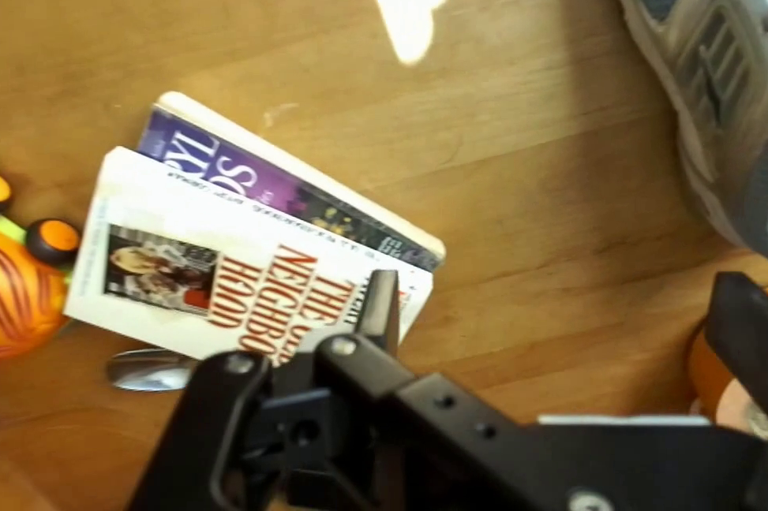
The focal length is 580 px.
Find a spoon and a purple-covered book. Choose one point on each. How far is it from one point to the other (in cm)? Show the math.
Spoon: pixel (151, 370), depth ≈ 39.0 cm
Purple-covered book: pixel (190, 149), depth ≈ 29.8 cm
Difference across the image ≈ 15.2 cm
Depth difference = 39.0 - 29.8 = 9.2 cm
Distance = √(difference across the image² + depth difference²) = √(15.2² + 9.2²) = 17.8 cm
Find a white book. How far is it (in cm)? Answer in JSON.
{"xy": [207, 275], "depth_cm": 31.9}
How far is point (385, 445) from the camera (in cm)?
9.6
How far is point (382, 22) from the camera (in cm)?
29.9
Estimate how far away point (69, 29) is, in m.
0.297
